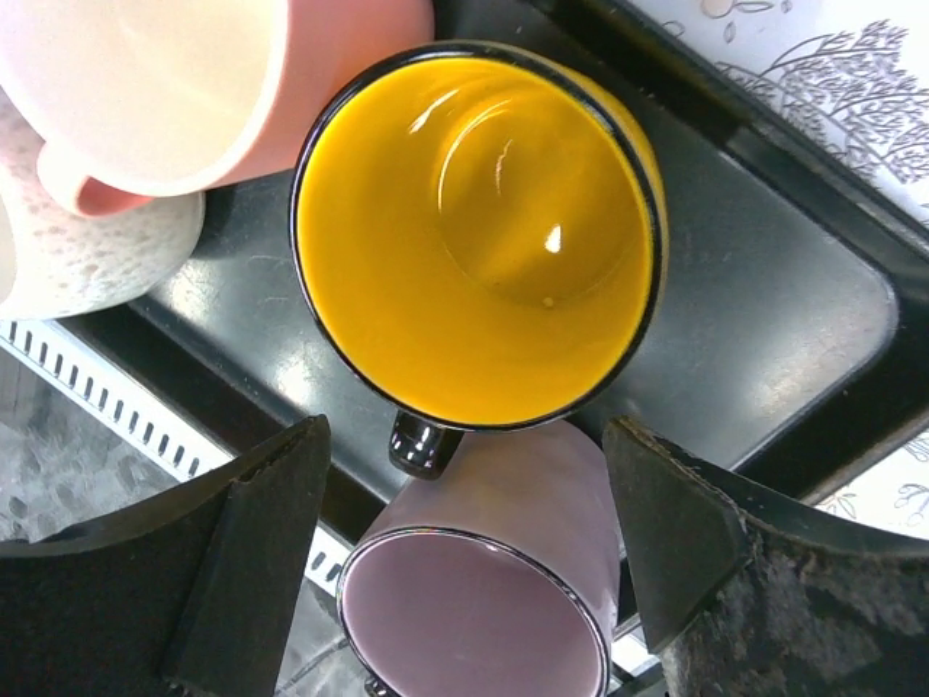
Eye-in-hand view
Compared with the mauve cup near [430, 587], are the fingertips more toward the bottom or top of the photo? top
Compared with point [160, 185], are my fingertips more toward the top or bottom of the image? bottom
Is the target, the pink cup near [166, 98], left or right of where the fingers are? left
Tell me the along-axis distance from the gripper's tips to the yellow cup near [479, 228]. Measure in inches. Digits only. 3.3
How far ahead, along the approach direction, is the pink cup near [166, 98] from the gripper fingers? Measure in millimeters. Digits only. 60
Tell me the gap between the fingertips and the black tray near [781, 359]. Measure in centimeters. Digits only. 11.9
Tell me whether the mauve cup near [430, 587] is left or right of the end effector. left
